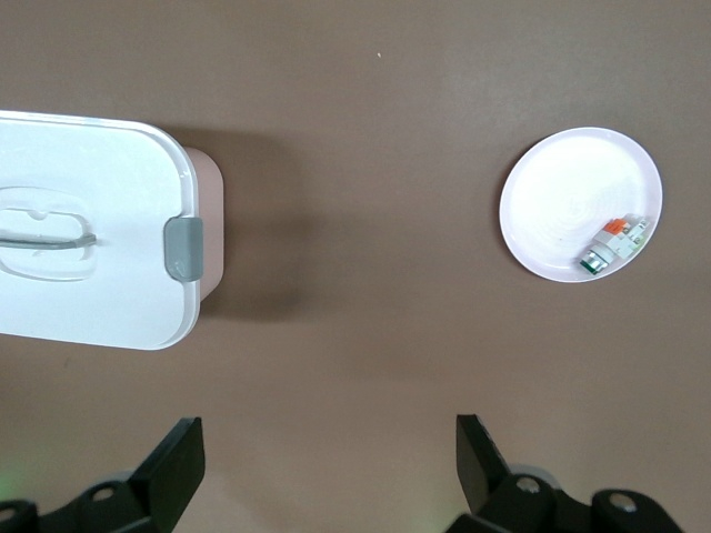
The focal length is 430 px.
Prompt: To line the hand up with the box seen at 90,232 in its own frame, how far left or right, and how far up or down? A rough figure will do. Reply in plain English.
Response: You'd move 26 centimetres to the left and 6 centimetres up.

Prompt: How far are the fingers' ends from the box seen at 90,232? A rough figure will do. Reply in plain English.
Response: Approximately 39 centimetres.

